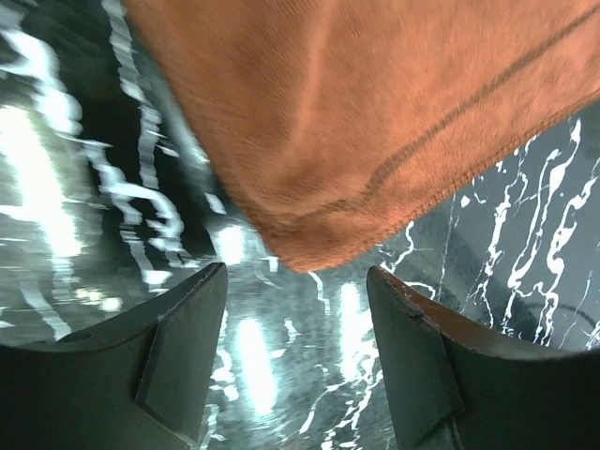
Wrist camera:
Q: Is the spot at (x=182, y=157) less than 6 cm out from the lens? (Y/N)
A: N.
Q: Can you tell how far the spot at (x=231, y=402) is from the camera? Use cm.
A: The spot at (x=231, y=402) has a depth from the camera of 20.0 cm.
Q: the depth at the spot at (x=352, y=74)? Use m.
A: From the viewpoint of this photo, the spot at (x=352, y=74) is 0.141 m away.
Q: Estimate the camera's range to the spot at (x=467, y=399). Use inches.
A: The spot at (x=467, y=399) lies at roughly 2.4 in from the camera.
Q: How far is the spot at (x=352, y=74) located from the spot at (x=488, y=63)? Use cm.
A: The vector from the spot at (x=352, y=74) to the spot at (x=488, y=63) has a length of 7.3 cm.
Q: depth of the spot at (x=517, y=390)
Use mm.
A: The spot at (x=517, y=390) sits 50 mm from the camera.
